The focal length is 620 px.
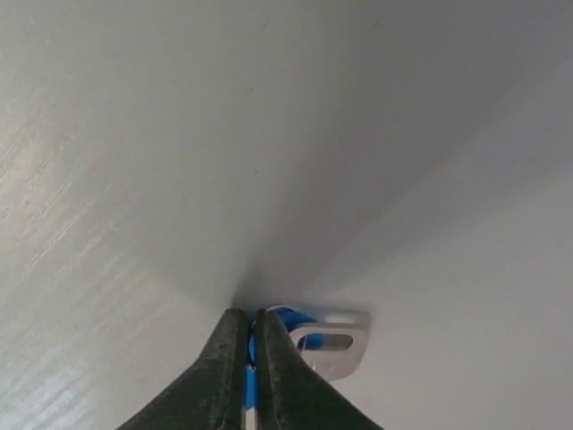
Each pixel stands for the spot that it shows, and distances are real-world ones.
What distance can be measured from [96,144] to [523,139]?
92 millimetres

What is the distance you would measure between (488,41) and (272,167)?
1.91 inches

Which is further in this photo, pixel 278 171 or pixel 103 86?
pixel 278 171

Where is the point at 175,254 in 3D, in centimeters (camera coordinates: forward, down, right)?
(13.5, 0.9, -2.4)

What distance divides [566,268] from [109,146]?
0.415 ft

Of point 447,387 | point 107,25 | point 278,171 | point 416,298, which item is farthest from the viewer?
point 447,387

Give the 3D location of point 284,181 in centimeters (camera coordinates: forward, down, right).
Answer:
(13.2, -0.7, -0.1)

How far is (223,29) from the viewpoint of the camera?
0.109 meters

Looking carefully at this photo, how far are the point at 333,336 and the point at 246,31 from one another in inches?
3.37

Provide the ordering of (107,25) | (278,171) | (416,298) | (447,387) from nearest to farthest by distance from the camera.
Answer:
(107,25) < (278,171) < (416,298) < (447,387)

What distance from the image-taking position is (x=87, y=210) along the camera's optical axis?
0.405ft

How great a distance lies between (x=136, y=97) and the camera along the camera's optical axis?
11.2 centimetres

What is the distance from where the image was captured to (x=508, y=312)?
178 mm

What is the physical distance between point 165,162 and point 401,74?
0.161 feet

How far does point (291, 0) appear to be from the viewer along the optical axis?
109 millimetres

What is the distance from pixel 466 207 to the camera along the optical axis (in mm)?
150

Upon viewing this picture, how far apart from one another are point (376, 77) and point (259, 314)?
5.5 cm

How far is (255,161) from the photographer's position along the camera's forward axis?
12.7 centimetres

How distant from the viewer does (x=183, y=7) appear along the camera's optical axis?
10.5 cm

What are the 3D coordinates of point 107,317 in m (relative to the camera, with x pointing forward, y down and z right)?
(0.141, 0.024, -0.042)

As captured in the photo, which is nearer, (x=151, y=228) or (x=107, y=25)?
(x=107, y=25)

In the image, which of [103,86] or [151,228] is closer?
[103,86]

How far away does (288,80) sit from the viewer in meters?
0.118
